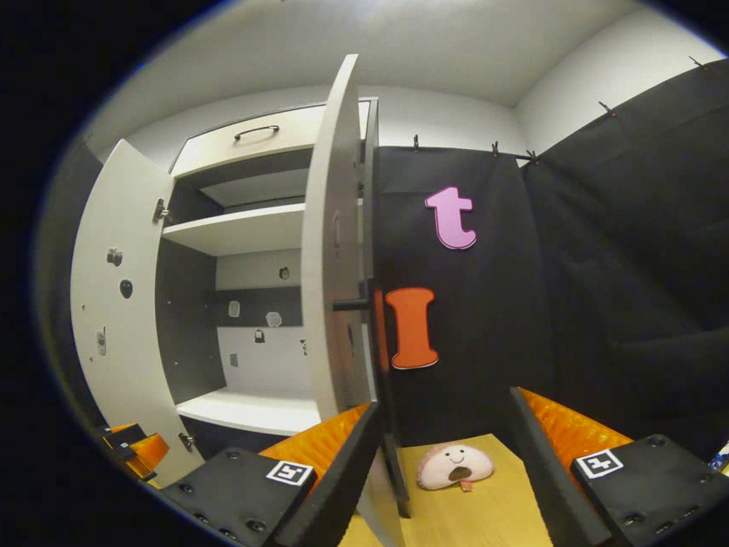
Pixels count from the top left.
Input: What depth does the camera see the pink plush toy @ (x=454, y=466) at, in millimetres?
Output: 562
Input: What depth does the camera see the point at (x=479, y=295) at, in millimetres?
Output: 909
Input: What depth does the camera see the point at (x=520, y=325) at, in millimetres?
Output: 865
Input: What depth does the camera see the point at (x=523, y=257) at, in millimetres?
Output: 914
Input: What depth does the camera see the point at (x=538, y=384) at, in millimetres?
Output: 806
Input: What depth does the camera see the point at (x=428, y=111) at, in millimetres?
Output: 1619
